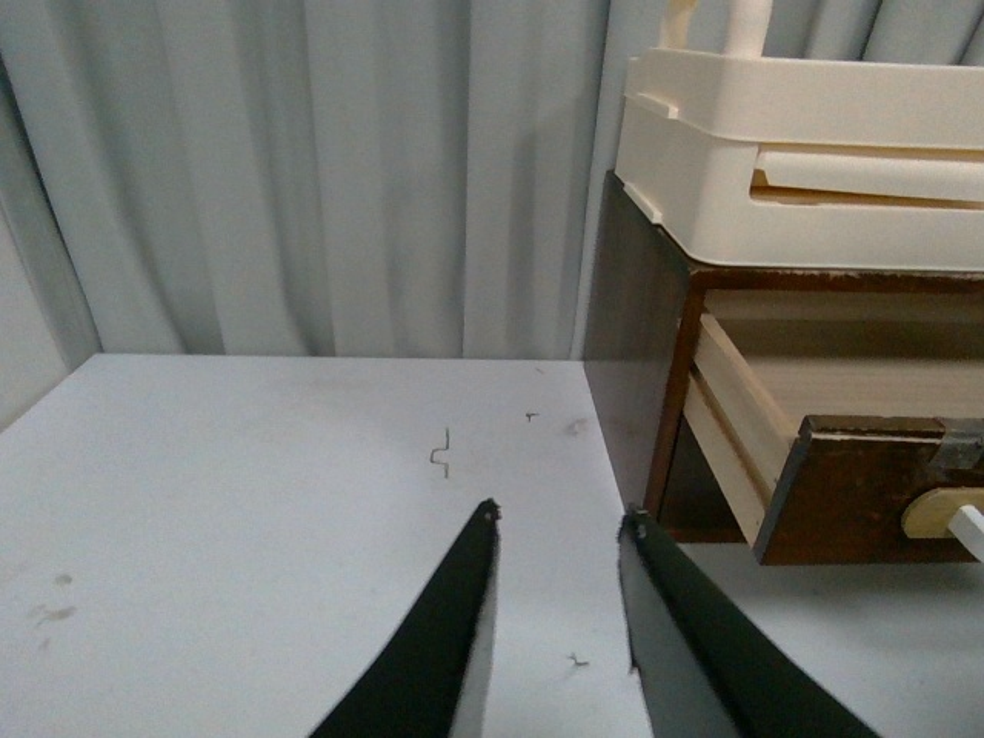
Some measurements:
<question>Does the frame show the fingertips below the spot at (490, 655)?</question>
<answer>no</answer>
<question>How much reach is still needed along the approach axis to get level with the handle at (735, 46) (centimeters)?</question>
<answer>approximately 28.2 cm</answer>
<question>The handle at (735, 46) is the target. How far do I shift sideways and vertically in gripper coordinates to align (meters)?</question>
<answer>right 0.118 m; up 0.060 m</answer>
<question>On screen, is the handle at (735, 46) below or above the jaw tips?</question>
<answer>above</answer>
